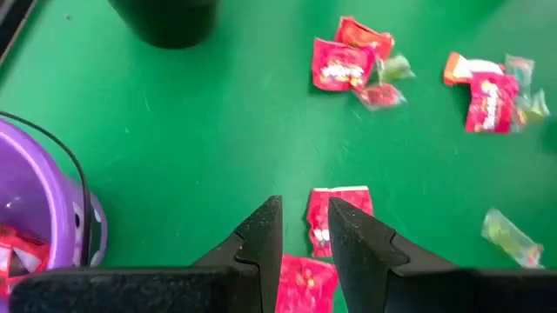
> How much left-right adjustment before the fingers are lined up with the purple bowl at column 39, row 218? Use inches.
I'd say 9.2 in to the left.
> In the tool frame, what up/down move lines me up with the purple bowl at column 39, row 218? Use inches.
Move the gripper 3.3 in down.
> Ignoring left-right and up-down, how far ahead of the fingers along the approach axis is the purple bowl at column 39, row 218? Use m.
Roughly 0.127 m.
